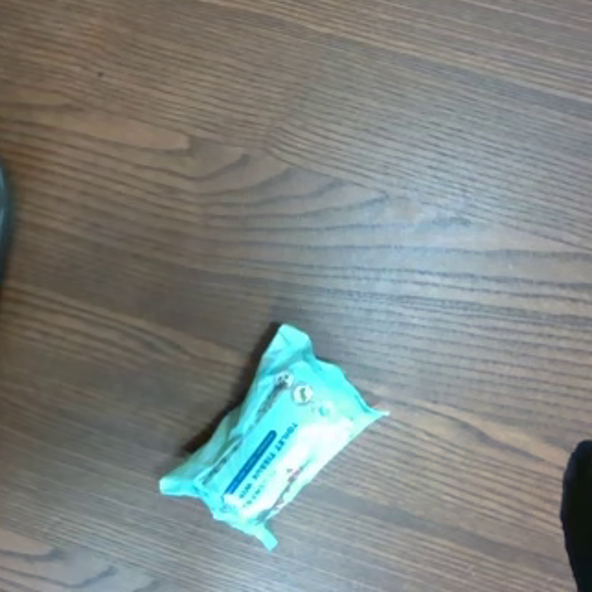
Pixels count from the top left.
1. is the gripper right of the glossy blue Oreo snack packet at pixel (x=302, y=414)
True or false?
false
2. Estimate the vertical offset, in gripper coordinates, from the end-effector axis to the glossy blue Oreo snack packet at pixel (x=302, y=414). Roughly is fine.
down by 6 inches
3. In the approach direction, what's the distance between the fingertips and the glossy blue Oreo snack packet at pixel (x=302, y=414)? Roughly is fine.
8 inches
